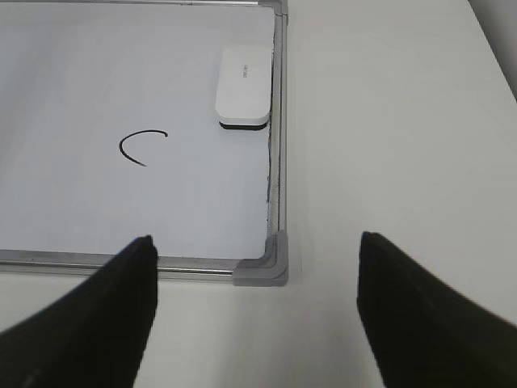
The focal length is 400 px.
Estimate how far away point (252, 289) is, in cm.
34.4
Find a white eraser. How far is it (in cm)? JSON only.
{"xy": [243, 100], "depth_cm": 44.9}
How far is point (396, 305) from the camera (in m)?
0.095
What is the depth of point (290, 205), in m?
0.396
